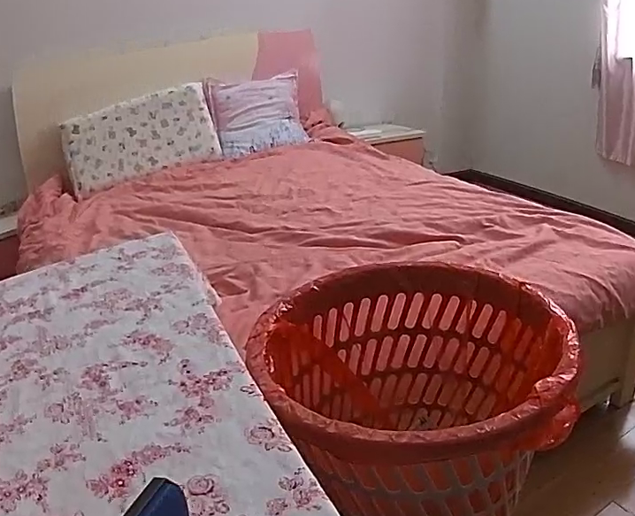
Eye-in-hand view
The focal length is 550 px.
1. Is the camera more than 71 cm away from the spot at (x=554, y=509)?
Yes.
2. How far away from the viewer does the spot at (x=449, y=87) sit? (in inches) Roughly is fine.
124 in.
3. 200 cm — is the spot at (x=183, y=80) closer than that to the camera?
No.
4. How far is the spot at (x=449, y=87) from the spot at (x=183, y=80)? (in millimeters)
1619 mm.
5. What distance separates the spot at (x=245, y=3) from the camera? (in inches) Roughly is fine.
97 in.
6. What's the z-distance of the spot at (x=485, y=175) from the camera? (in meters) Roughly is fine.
3.24 m.
